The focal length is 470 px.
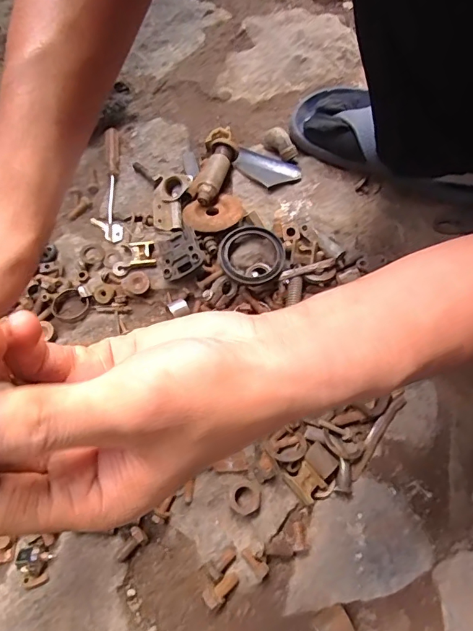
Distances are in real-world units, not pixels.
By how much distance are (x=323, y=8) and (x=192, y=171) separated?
326 millimetres

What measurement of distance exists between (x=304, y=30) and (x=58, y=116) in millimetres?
551

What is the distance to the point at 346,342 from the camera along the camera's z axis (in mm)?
202

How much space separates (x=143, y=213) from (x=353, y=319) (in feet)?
1.32

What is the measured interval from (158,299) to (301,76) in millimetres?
368

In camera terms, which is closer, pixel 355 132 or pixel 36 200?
pixel 36 200

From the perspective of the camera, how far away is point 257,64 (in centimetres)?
62.8

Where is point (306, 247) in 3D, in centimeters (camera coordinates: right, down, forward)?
(8.0, -7.9, 54.2)

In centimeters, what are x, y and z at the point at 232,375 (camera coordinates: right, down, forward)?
(-0.2, 2.1, 16.5)

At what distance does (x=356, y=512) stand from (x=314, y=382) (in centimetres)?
32.7

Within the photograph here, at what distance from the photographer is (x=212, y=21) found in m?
0.66

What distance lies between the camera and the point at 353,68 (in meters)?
0.64

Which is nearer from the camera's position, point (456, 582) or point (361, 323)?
point (361, 323)

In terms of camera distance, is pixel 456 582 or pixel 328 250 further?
pixel 328 250

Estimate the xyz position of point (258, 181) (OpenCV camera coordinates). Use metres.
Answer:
(0.027, -0.166, 0.576)

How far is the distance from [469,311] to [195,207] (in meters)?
0.39

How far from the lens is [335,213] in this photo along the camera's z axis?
55.8 centimetres

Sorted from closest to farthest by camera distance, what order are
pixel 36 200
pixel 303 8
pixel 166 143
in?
pixel 36 200 < pixel 166 143 < pixel 303 8

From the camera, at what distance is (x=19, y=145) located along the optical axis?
8.01 inches

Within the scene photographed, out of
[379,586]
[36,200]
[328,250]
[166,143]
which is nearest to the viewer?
[36,200]

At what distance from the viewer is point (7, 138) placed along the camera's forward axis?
0.668ft

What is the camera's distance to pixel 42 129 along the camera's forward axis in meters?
0.21

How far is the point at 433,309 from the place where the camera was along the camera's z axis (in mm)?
222
